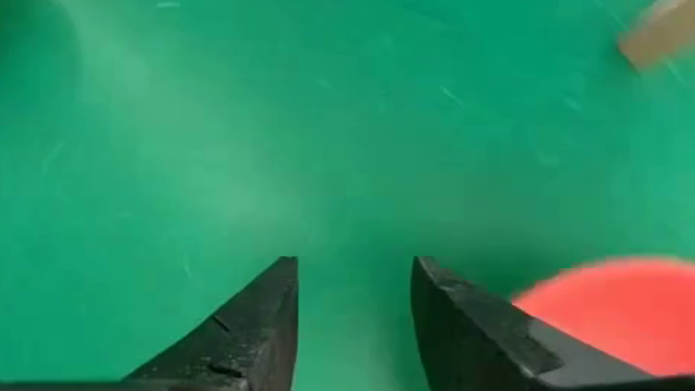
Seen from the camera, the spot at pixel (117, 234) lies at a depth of 252 millimetres.
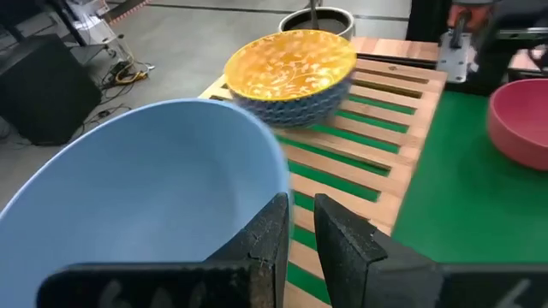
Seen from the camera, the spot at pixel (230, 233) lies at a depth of 179 millimetres.
